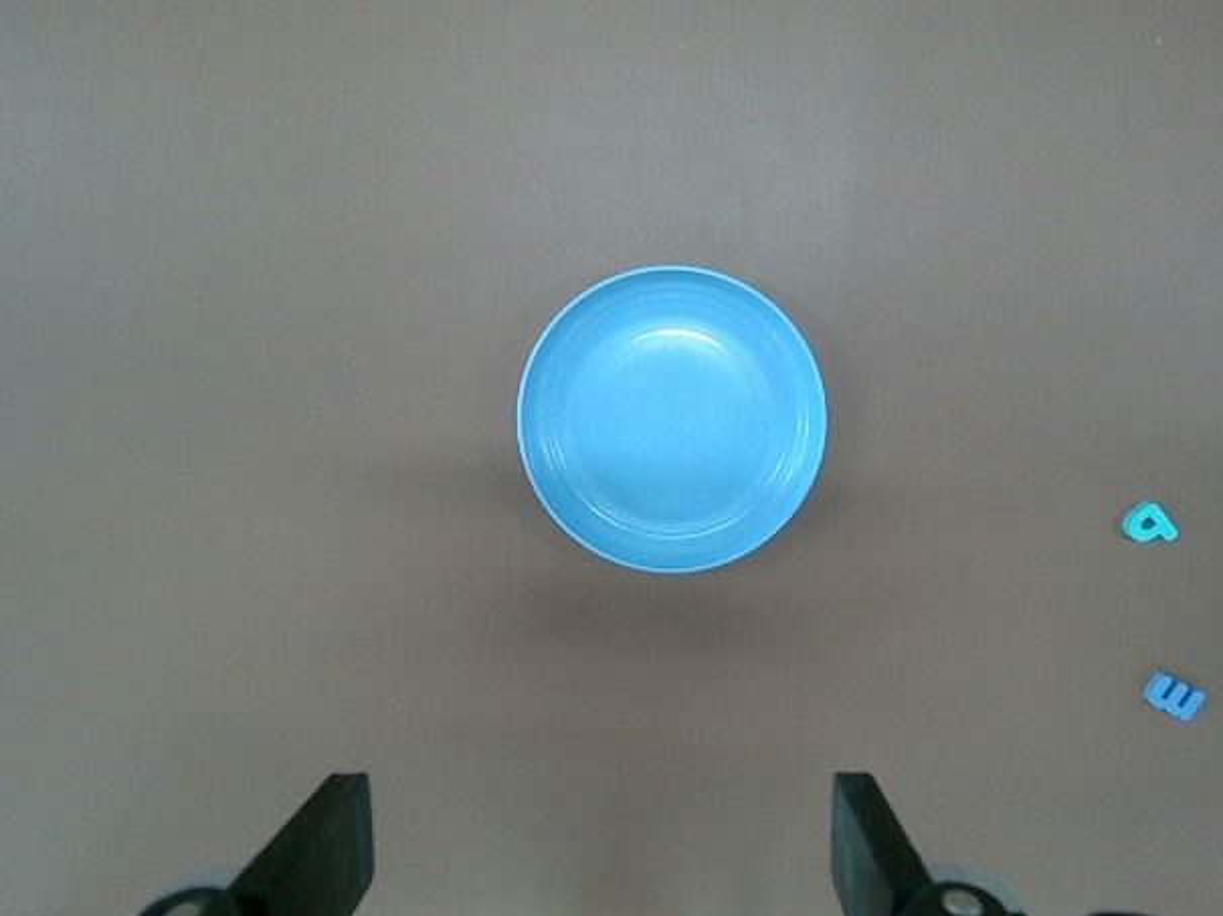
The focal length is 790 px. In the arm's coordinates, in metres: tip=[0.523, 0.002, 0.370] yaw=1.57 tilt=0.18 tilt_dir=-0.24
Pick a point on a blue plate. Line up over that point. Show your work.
Blue plate: pixel (672, 419)
Spot straight below the gripper: (660, 445)
Gap right in the picture ≈ 0.009 m
Gap up in the picture ≈ 0.017 m
Picture right, in the arm's axes = (cos(yaw), sin(yaw)) = (cos(1.57), sin(1.57)) = (0.001, 1.000)
Picture up, in the arm's axes = (-sin(yaw), cos(yaw)) = (-1.000, 0.001)
Move = gap right × picture right + gap up × picture up = 0.009 × (0.001, 1.000) + 0.017 × (-1.000, 0.001) = (-0.017, 0.009) m
Target = tip + move = (0.523, 0.002) + (-0.017, 0.009) = (0.506, 0.011) m
Length of the move = √((-0.017)² + 0.009²) = 0.019 m
Lined up before moving (within 0.02 m)? 0.019 < 0.02, so yes
